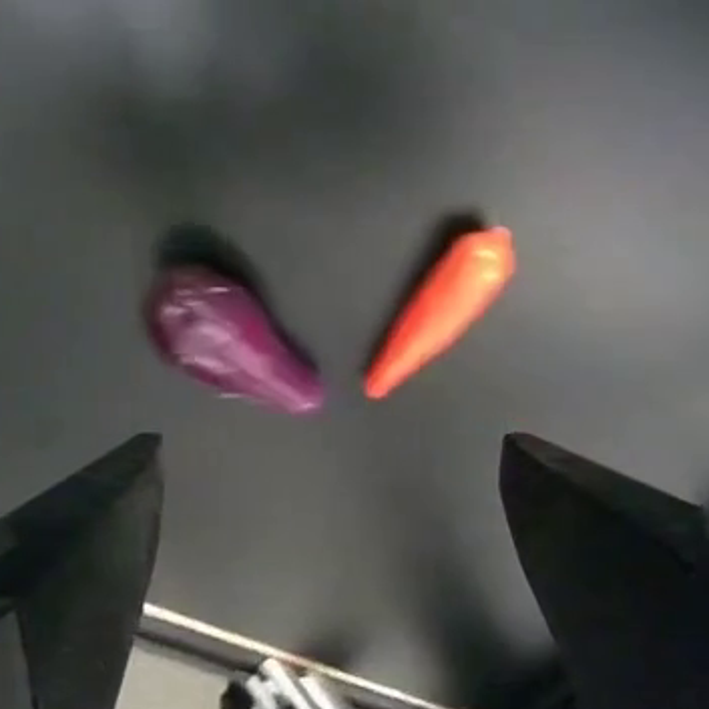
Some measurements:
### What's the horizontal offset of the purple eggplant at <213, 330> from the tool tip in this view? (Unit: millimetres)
Left: 28 millimetres

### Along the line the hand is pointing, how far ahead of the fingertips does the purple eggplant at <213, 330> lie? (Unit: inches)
2.0 inches

